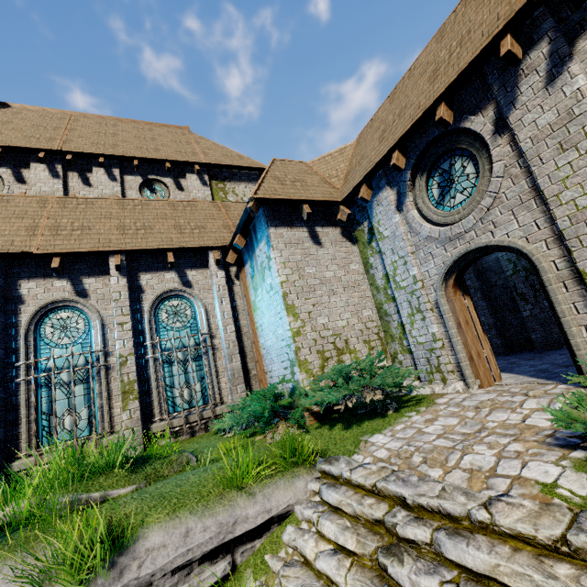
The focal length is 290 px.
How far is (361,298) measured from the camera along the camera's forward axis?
9.06m

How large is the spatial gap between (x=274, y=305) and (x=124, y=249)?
5018 millimetres

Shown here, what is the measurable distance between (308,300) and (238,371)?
11.2ft

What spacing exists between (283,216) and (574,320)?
6.89 metres

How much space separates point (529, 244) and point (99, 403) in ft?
35.3

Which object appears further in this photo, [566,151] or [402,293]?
[402,293]

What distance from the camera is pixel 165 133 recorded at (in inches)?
679

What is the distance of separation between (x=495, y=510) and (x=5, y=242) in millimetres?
11958

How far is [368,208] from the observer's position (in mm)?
8648

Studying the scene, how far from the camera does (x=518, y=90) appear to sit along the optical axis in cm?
503

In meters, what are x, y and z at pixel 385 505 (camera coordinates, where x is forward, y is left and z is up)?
(3.77, -1.18, -2.73)

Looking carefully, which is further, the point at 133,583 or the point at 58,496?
the point at 58,496

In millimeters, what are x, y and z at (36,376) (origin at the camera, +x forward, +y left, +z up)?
(7641, 6697, -2161)

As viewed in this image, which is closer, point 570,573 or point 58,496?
point 570,573

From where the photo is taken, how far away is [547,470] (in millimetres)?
3100

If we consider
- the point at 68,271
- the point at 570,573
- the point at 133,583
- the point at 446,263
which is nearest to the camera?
the point at 570,573

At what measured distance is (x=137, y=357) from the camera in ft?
29.0

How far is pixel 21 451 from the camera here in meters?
7.27

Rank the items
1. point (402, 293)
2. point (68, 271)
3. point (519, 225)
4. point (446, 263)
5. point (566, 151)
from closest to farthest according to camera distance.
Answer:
point (566, 151)
point (519, 225)
point (446, 263)
point (402, 293)
point (68, 271)

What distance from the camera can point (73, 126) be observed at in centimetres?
1488

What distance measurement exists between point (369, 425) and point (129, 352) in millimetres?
6776

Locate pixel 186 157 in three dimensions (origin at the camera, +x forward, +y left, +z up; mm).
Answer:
(14789, 5384, 6863)

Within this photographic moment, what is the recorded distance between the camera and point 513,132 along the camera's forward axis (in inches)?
204
